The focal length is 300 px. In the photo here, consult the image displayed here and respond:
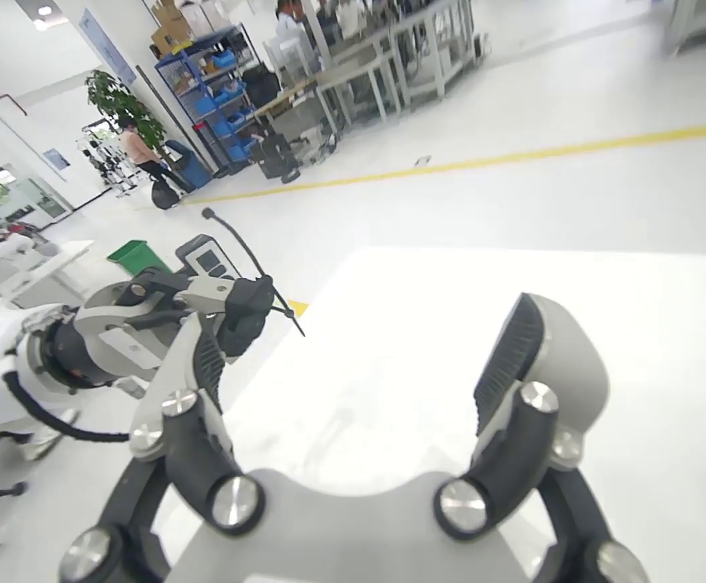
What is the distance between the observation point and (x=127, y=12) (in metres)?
3.902

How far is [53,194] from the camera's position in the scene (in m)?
5.165

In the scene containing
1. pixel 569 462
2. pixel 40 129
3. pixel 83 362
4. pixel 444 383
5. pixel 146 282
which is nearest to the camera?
pixel 569 462

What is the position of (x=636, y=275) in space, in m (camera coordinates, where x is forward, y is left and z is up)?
(0.326, -0.309, 0.018)

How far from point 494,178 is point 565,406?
7.025 feet

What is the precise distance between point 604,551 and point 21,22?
25.499 ft

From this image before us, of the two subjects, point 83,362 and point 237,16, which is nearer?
point 83,362

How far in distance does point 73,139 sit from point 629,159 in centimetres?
744.4

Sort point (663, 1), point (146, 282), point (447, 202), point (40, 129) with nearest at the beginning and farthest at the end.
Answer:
point (146, 282), point (447, 202), point (663, 1), point (40, 129)

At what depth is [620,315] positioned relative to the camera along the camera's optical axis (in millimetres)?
303

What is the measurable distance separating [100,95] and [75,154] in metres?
1.584

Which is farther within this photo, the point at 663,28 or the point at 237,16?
the point at 237,16

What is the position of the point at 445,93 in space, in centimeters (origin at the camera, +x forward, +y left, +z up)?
(351.8, -109.2, 232.4)

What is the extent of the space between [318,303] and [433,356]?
23.9 centimetres

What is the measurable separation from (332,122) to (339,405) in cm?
422.6

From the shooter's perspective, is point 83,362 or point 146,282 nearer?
point 146,282

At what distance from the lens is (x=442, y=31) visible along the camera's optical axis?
135.58 inches

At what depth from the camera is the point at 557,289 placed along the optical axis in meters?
0.353

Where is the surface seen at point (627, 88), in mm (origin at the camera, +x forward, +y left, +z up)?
(2001, -1831, 1351)

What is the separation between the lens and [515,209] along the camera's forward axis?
159.7 centimetres

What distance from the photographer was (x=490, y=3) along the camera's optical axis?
475.2 centimetres

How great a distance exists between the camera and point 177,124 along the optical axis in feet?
15.034

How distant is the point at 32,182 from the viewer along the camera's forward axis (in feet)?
16.306
